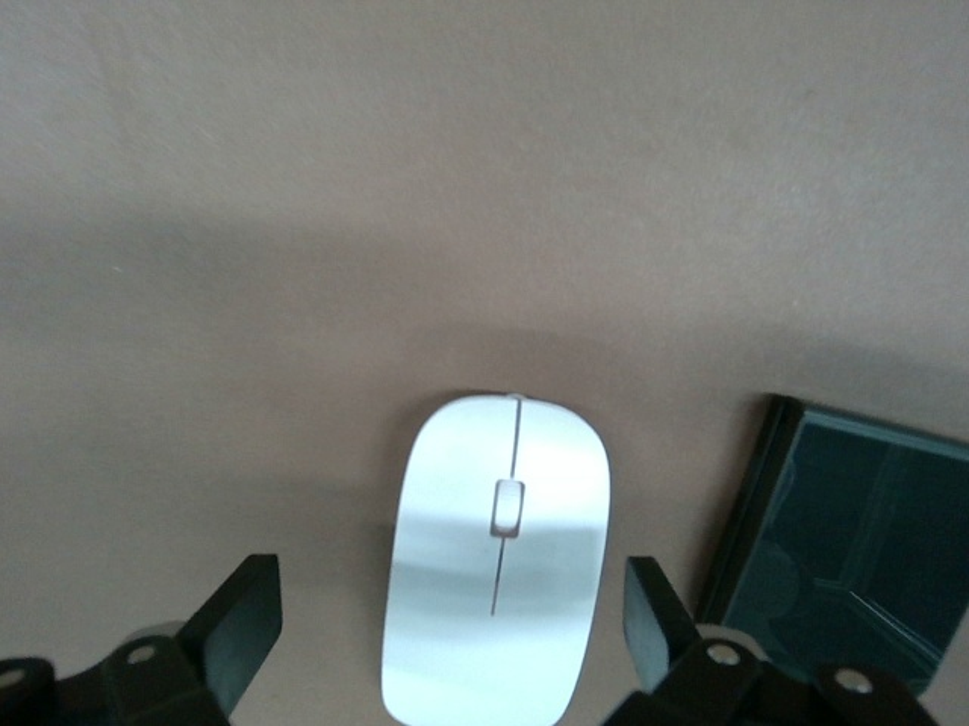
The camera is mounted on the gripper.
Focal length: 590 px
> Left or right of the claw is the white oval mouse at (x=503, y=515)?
Right
